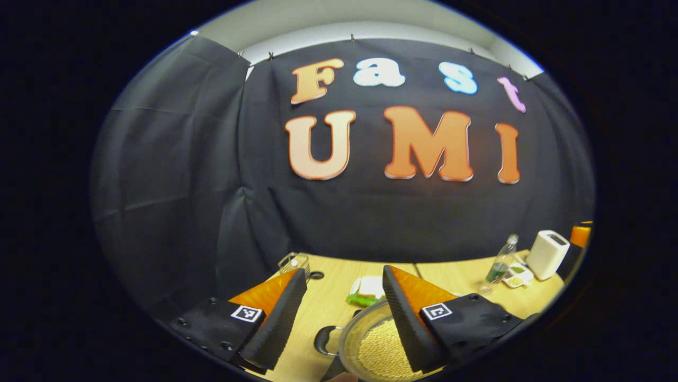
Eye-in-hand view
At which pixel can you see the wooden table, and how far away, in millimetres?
328,297, 439mm

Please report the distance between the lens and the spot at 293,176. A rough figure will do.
684mm

